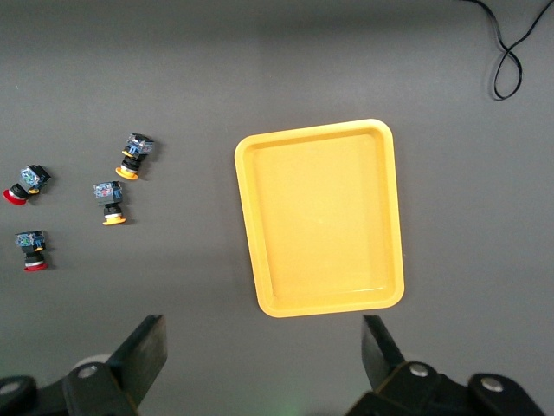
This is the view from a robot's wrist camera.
[request] how far is point (230,397) from point (144,217) in real life
Give it in cm.
[reply] 41.4
[request] Find the depth of point (134,109). Give it in cm.
[reply] 60.1
[request] What's the camera's distance to point (20,119)? Give it in cm.
[reply] 62.0
[request] Straight-line distance, point (134,109) to point (434,24)? Give it in cm.
[reply] 53.1
